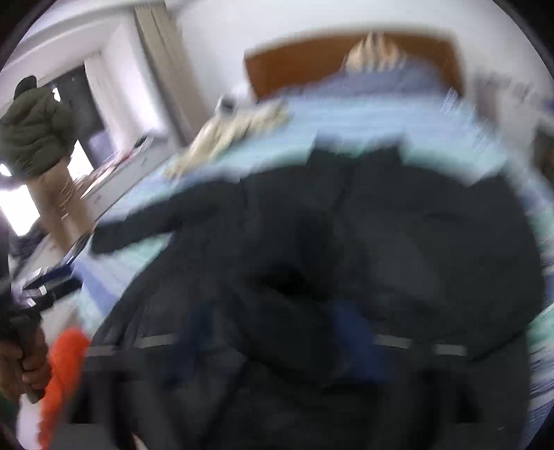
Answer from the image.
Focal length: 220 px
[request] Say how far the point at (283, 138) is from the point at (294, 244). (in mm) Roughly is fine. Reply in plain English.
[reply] The direct distance between the point at (283, 138) and the point at (294, 244) works out to 551 mm.
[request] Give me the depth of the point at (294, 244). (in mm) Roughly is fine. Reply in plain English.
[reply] In camera coordinates, the point at (294, 244) has a depth of 245 mm.
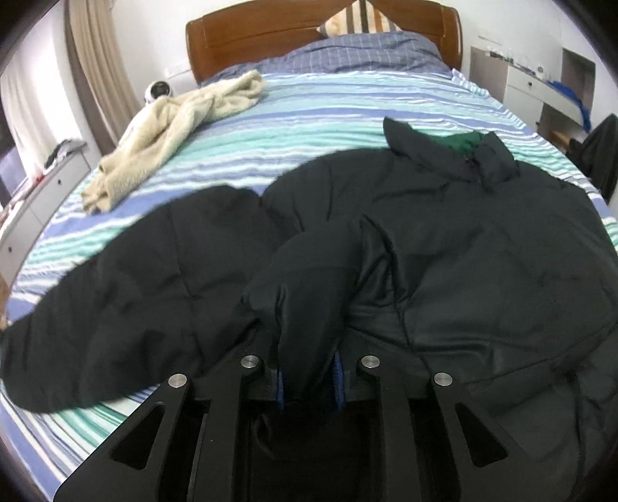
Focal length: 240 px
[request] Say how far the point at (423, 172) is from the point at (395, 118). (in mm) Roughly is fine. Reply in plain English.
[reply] The direct distance between the point at (423, 172) and the point at (395, 118) works out to 266 mm.
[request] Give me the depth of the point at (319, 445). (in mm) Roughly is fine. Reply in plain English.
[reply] In camera coordinates, the point at (319, 445) has a depth of 89 mm.
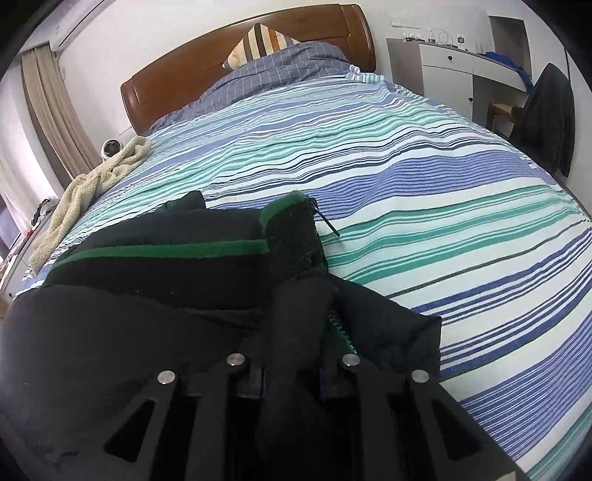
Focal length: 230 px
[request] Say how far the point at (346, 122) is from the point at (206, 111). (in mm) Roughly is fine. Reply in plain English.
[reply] The direct distance between the point at (346, 122) and the point at (206, 111) works out to 1029 mm.
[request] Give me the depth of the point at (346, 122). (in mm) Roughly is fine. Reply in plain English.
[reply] In camera coordinates, the point at (346, 122) has a depth of 315 mm.
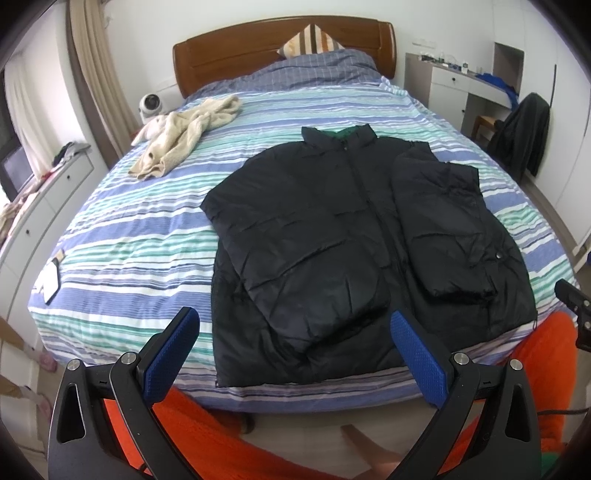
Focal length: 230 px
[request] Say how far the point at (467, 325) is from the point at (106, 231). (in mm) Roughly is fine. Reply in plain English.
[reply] The direct distance between the point at (467, 325) and the point at (106, 231) works out to 657 mm.
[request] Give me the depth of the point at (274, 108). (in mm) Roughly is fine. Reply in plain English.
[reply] In camera coordinates, the point at (274, 108) has a depth of 839 mm.
